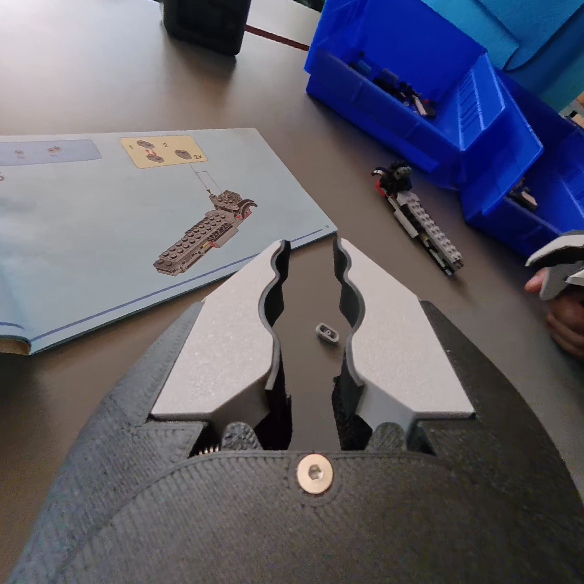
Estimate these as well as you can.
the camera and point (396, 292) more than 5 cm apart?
Yes
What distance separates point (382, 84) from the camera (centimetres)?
44.3 cm
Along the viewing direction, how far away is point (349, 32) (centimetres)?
40.3 cm
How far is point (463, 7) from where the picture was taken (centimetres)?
44.3 cm
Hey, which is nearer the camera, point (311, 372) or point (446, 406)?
Point (446, 406)
